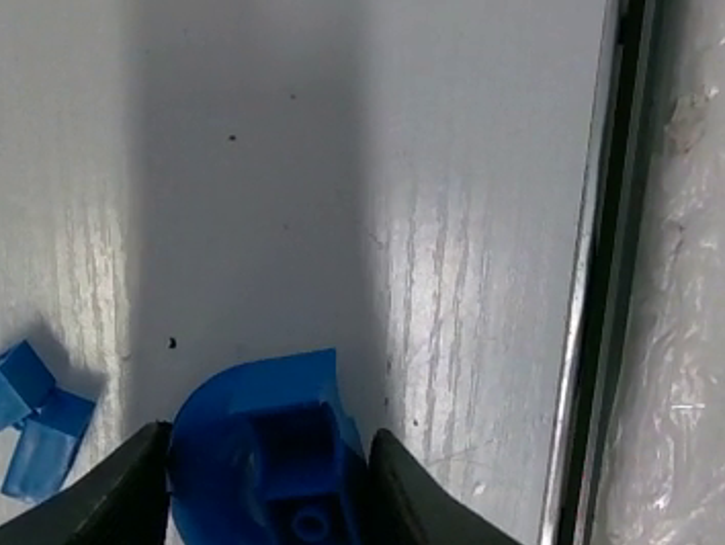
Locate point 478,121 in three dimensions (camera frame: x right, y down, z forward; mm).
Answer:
(20, -26, 143)

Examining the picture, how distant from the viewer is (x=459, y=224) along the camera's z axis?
146 millimetres

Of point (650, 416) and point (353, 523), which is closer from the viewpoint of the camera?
point (353, 523)

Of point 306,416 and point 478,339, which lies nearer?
point 306,416

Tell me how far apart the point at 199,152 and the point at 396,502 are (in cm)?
6.9

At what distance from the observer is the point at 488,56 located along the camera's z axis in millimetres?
140

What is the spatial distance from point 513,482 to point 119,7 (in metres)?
0.113

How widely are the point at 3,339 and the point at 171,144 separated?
4.8 centimetres

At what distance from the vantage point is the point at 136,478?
113 mm

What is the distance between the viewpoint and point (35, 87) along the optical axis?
13.3 cm

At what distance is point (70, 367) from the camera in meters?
0.145

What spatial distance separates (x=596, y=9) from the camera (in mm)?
141

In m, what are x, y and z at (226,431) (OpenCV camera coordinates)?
(-0.023, 0.027, 0.132)

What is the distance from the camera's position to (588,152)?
0.480 ft

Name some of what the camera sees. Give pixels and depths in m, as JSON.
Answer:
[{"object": "blue curved lego", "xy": [273, 513], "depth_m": 0.126}, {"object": "metal strip", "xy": [611, 218], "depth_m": 0.150}]

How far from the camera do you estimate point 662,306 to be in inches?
5.92

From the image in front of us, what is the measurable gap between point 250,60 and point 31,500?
8.5 cm
